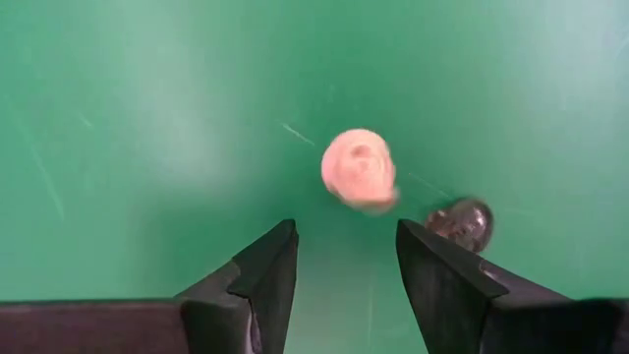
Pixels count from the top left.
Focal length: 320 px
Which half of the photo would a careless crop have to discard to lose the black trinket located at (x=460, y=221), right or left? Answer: right
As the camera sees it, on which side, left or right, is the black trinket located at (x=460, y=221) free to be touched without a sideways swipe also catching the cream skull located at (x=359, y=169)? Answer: right
